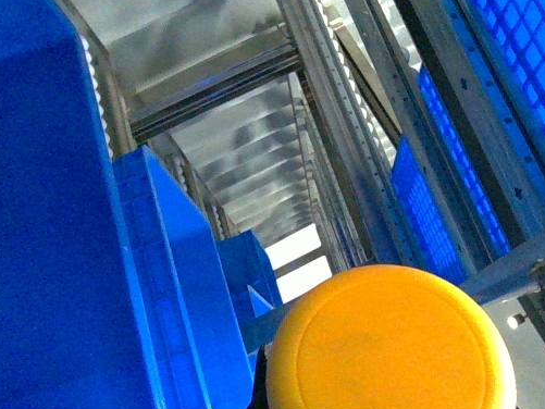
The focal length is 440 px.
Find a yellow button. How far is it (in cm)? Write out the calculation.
Location: (391, 385)
Endpoints: (267, 388), (516, 388)
Apparent span = 516 - 267 = 249 px
Actual span ≈ 3.8 cm
Depth = focal length · actual span / apparent span = 440 · 3.8 / 249 = 6.7 cm
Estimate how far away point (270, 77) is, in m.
1.150
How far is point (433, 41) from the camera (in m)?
0.425
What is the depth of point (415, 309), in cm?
6.8
